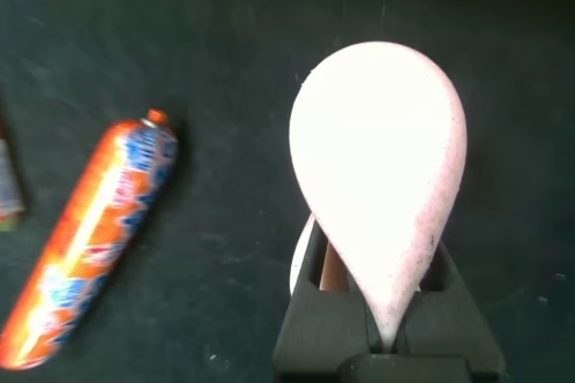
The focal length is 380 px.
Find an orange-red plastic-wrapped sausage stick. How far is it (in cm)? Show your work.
Pixel: (127, 170)
Edge pixels: (56, 226), (116, 258)
Span in the image = sqrt((116 - 56)^2 + (258 - 226)^2) = 68 px
Physical span ≈ 3.1 cm
Distance = focal length * physical span / span in the image = 380 * 3.1 / 68 = 17.3 cm
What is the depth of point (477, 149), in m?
0.162
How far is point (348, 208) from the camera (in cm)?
7.9
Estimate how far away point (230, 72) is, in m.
0.165
